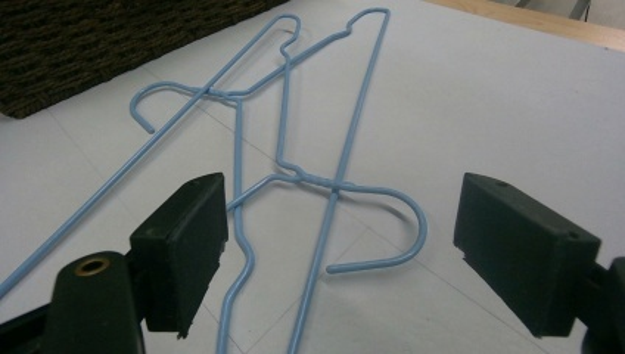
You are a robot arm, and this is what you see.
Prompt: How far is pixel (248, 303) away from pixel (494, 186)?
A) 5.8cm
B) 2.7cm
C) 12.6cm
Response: C) 12.6cm

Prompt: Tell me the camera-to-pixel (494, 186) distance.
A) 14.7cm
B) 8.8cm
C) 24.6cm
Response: B) 8.8cm

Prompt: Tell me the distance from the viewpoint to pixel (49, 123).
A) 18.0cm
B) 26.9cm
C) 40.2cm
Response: B) 26.9cm

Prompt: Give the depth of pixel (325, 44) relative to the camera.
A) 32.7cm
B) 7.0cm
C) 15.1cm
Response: A) 32.7cm

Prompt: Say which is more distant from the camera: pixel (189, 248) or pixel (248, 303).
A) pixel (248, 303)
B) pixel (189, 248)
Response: A) pixel (248, 303)

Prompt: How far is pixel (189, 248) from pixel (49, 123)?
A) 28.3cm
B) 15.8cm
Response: A) 28.3cm

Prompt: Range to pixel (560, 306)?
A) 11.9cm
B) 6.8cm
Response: B) 6.8cm

